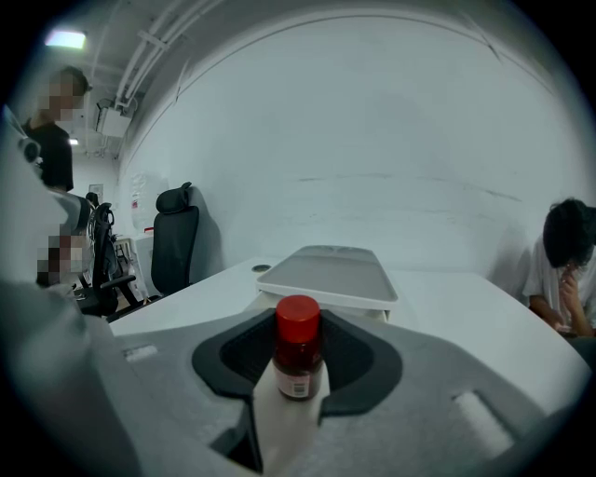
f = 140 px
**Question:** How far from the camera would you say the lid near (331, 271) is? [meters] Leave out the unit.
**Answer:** 0.244

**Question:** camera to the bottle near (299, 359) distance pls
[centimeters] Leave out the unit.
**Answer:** 9.3

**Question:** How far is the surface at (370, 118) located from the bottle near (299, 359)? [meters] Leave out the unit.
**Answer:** 0.639

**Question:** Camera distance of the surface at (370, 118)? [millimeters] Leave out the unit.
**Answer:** 376

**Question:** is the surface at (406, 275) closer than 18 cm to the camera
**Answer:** Nope.

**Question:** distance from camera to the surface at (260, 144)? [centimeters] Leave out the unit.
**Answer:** 53.2

